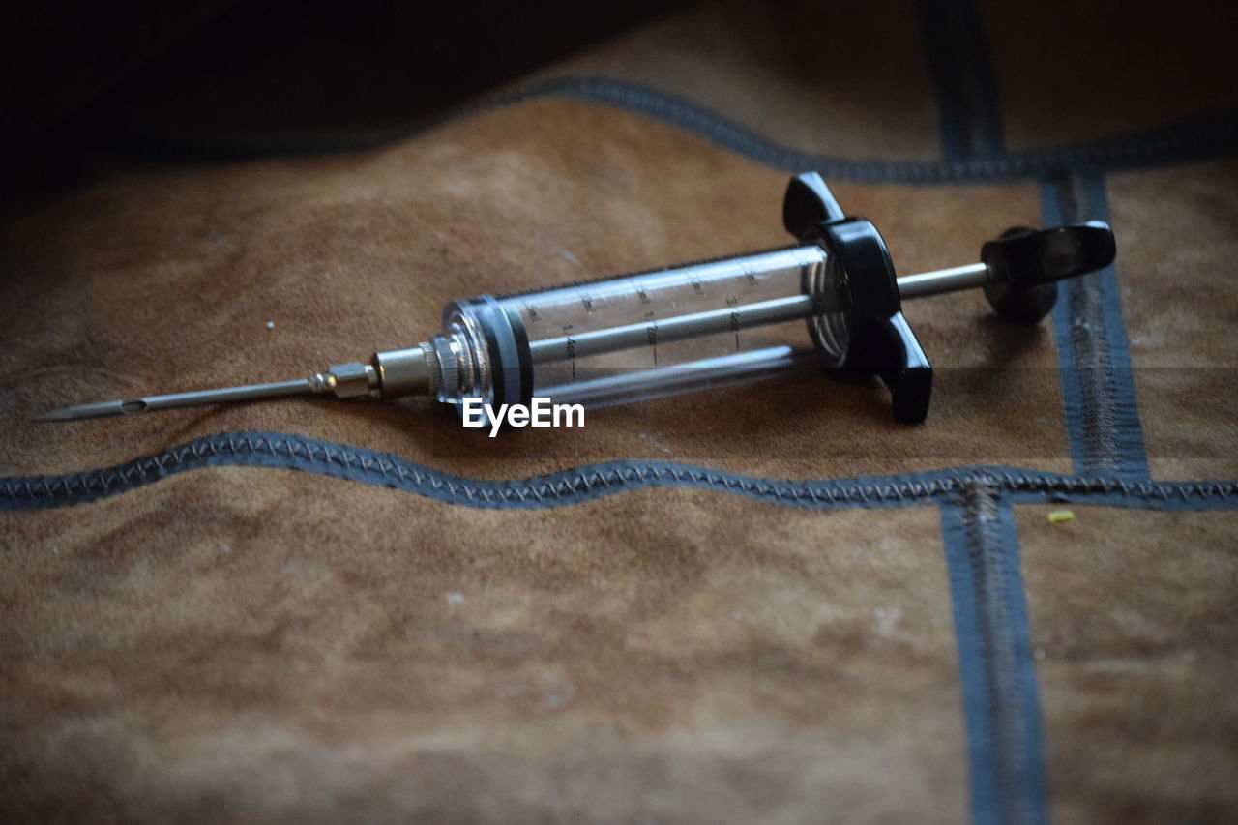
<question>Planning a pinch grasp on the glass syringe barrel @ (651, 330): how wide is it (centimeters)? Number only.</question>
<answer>2.9</answer>
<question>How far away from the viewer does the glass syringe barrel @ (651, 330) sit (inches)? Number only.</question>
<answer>15.9</answer>
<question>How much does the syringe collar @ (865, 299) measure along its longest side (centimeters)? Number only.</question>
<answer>6.4</answer>
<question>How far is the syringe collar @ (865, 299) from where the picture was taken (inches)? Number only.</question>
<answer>15.6</answer>
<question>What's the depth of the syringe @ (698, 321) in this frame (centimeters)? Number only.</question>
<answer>40.7</answer>
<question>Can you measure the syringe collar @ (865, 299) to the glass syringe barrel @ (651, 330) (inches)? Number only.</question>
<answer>2.0</answer>
